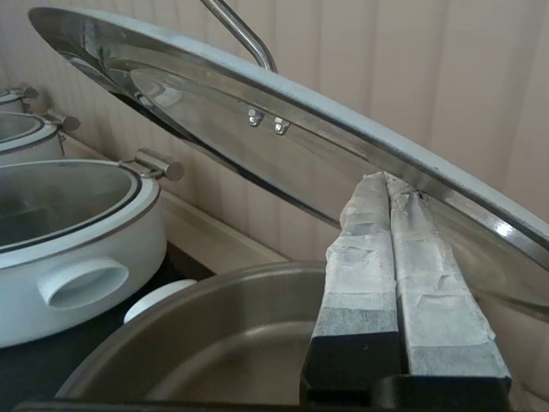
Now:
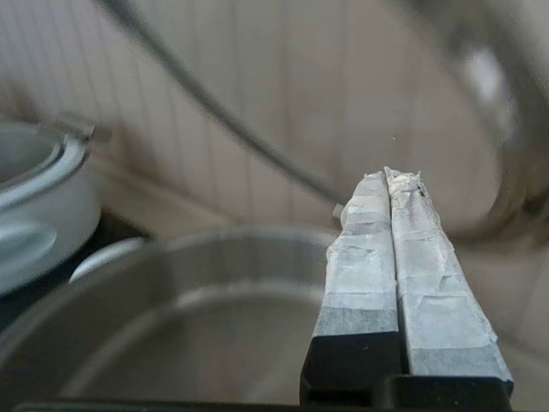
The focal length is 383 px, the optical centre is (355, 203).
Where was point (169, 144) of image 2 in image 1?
[236, 184]
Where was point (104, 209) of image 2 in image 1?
[170, 246]
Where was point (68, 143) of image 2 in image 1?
[145, 180]
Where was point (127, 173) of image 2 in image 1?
[192, 209]
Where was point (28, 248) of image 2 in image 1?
[102, 283]
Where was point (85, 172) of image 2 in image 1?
[157, 209]
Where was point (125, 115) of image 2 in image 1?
[197, 154]
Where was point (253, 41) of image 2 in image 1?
[332, 89]
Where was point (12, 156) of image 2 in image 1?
[93, 190]
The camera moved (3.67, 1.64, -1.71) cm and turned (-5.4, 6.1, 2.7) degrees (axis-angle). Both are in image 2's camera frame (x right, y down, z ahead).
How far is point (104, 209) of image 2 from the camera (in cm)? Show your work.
In image 1: (170, 246)
Lens distortion: small
Without the rotation = (170, 246) rotated by (5.4, -6.1, -2.7) degrees = (120, 221)
Parallax in x = 120 - 104 = 16 px
Pixels from centre = 120 - 355 = -235 px
Depth = (focal length * move right - pixels from centre * move ahead) / parallax = (383 * 3.67 - (-235) * (-1.71)) / 16 = (1405.61 - 401.85) / 16 = 1003.76 / 16 = 62.7 cm
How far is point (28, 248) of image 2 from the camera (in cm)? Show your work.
In image 1: (102, 283)
Lens distortion: small
Without the rotation = (102, 283) rotated by (5.4, -6.1, -2.7) degrees = (48, 264)
Parallax in x = 48 - 28 = 20 px
Pixels from centre = 48 - 355 = -307 px
Depth = (focal length * move right - pixels from centre * move ahead) / parallax = (383 * 3.67 - (-307) * (-1.71)) / 20 = (1405.61 - 524.97) / 20 = 880.64 / 20 = 44.0 cm
